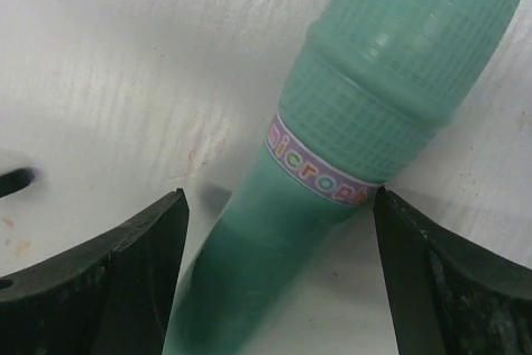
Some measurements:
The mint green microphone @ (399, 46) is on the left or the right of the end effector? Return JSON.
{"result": "right"}
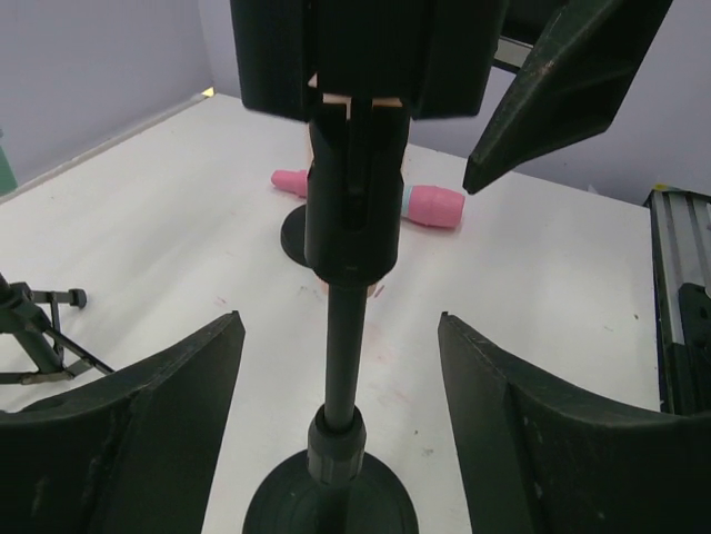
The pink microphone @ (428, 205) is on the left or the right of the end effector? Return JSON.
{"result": "right"}
